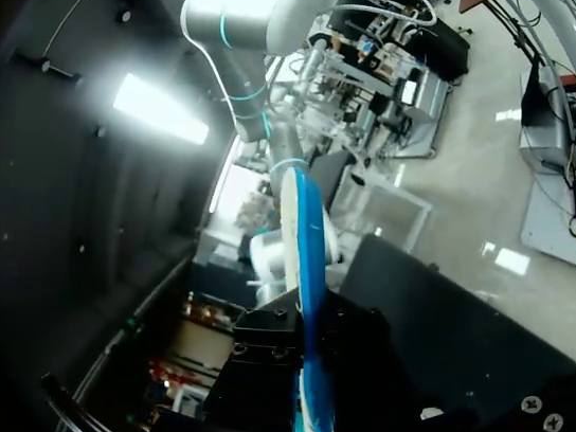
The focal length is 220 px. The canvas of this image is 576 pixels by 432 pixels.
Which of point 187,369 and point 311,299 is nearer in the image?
point 311,299

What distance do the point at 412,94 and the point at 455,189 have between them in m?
0.822

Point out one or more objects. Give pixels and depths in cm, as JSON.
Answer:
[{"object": "insole", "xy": [304, 268], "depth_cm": 9.6}]

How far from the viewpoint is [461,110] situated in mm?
1162

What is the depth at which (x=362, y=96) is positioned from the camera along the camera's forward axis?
2942 millimetres

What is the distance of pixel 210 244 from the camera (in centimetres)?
492.8

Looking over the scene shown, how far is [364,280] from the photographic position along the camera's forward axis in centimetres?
58.4

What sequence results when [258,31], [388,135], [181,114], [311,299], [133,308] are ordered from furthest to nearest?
[133,308], [388,135], [181,114], [258,31], [311,299]

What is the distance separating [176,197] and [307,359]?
189.56 inches

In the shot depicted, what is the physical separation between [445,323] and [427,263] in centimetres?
112.1

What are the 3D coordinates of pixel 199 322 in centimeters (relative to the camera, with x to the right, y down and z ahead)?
(-162.2, 189.4, 347.8)

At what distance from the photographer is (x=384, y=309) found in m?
0.445

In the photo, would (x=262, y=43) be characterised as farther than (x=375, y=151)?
No

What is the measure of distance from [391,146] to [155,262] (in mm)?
4292

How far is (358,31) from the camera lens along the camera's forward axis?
1.402m

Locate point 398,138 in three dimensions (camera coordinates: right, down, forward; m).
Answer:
(1.066, -0.762, 1.898)

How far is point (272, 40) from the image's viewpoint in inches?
8.15

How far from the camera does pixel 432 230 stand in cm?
124.5
